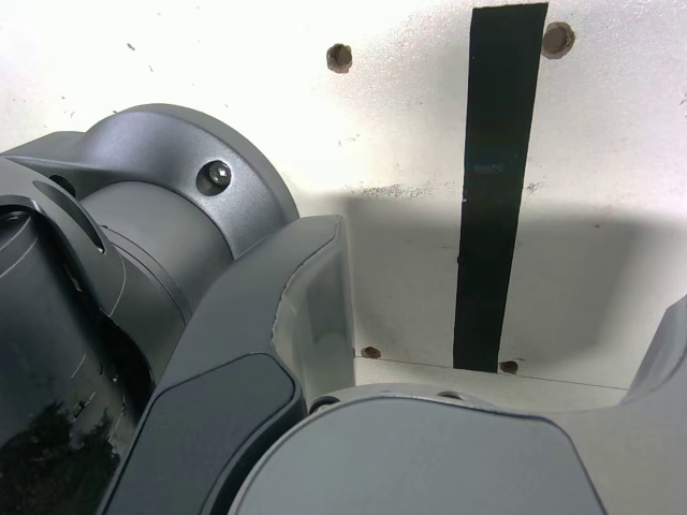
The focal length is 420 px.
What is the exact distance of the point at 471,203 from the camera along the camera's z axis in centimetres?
15.3

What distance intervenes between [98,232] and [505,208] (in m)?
0.132

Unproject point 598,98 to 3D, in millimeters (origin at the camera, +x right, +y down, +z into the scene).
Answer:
(77, -48, 124)

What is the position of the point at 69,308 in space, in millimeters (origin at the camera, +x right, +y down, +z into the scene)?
(-67, 12, 102)

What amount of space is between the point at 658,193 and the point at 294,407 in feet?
0.452

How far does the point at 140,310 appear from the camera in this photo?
12.1 cm

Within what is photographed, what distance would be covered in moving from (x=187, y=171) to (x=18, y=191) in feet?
0.205

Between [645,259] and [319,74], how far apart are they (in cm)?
13.2

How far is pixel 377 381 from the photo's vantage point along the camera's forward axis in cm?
22.2

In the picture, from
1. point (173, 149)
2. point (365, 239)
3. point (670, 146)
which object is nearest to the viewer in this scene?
point (670, 146)

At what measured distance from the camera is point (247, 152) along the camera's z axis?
0.157 metres

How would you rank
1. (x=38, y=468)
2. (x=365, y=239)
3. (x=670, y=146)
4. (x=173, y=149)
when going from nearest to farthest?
(x=38, y=468)
(x=670, y=146)
(x=173, y=149)
(x=365, y=239)

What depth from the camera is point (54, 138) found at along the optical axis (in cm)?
17.3

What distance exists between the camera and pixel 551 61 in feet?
0.401

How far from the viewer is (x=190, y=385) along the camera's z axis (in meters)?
0.071

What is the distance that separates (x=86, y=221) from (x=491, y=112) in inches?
4.93

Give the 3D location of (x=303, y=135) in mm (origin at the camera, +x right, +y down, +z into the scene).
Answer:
(-14, -45, 154)

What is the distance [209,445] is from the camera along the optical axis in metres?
0.061

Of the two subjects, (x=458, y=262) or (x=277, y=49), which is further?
(x=458, y=262)

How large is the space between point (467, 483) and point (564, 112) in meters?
0.120

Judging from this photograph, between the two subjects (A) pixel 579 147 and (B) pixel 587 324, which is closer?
(A) pixel 579 147

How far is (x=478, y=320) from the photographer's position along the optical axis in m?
0.182

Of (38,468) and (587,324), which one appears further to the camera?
(587,324)
